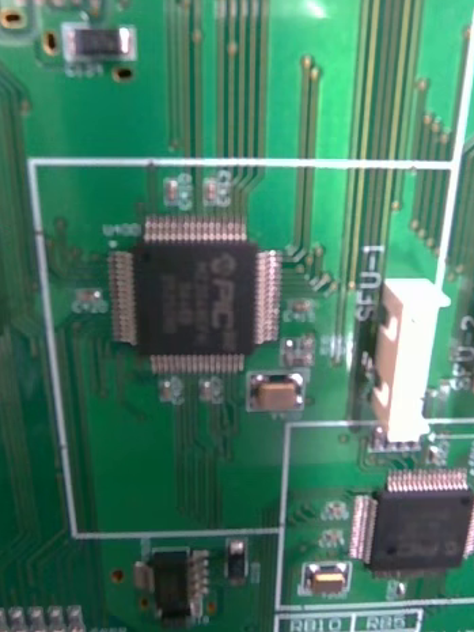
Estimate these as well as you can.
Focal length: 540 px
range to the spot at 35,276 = 1.6 in
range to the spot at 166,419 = 1.9 in
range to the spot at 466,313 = 1.8 in
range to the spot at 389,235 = 1.6 in
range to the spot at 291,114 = 1.5 in
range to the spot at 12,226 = 1.6 in
